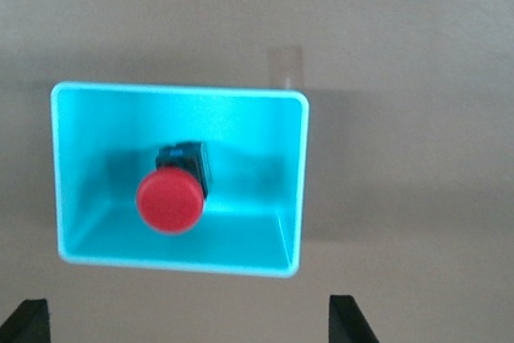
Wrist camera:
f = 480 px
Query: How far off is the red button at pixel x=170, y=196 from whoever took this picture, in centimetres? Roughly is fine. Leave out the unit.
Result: 27
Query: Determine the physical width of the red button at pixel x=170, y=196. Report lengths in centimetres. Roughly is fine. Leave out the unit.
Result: 4
